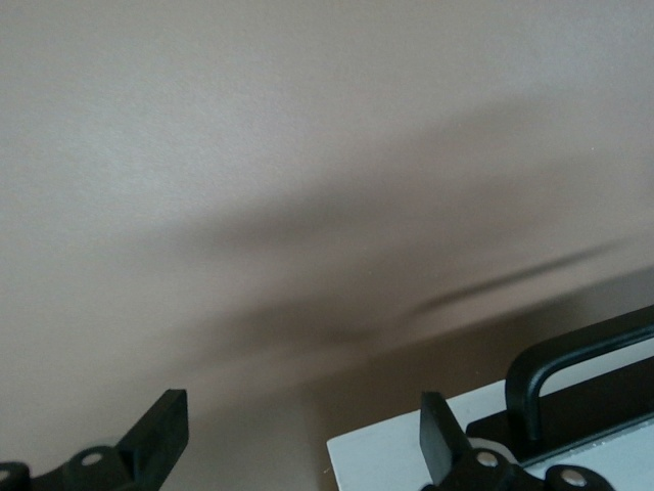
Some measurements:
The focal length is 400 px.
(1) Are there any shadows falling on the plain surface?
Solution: Yes, several soft ones
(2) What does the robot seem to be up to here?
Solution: Possibly reaching for a handle
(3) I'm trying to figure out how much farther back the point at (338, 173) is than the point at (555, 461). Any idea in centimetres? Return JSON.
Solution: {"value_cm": 11.6}
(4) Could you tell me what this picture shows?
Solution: Black gripper fingers at the bottom edge are near a white object with a black handle, against a plain greyish-beige surface marked by soft shadows.
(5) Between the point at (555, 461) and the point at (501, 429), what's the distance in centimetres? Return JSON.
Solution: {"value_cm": 2.1}
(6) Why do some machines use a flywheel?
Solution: A flywheel stores rotational energy and helps keep a machine's speed steady.
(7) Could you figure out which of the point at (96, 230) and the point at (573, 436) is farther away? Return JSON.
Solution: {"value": "point at (96, 230)"}
